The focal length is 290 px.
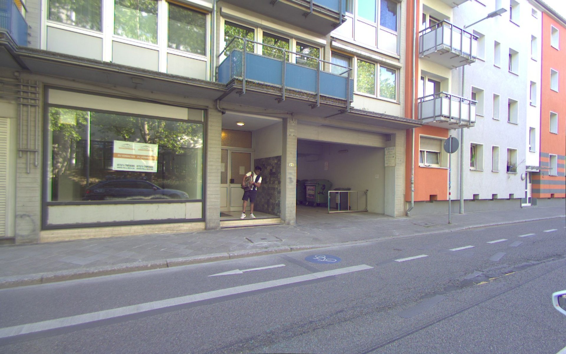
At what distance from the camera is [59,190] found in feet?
35.0

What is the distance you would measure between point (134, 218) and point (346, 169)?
10.3 m

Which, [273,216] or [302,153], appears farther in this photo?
[302,153]

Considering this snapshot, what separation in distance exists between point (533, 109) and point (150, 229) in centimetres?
2301

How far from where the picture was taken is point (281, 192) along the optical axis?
9.50 metres

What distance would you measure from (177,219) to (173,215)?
147 mm

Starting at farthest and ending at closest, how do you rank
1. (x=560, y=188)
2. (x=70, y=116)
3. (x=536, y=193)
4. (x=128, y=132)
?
(x=560, y=188) > (x=536, y=193) > (x=128, y=132) > (x=70, y=116)

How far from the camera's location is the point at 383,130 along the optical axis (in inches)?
468

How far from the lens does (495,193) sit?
16.0m

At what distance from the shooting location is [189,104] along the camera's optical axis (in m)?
7.86

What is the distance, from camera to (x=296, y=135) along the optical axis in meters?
10.3

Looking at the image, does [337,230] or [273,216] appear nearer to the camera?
[337,230]

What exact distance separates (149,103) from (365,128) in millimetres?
7831

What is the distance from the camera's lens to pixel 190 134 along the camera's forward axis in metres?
9.26

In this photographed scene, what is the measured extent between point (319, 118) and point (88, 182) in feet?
52.8

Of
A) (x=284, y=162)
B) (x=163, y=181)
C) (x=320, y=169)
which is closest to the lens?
(x=284, y=162)

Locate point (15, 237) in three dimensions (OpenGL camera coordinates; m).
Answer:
(-5.69, -1.18, -6.12)

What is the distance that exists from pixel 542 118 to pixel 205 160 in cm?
2240

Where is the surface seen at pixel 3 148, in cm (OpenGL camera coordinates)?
(-592, 63, -609)

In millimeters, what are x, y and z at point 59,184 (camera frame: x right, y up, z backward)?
(-8282, -196, -10672)

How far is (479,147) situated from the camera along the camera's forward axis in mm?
15286

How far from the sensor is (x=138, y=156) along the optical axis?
740 centimetres

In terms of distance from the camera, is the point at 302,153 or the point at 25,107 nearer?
the point at 25,107
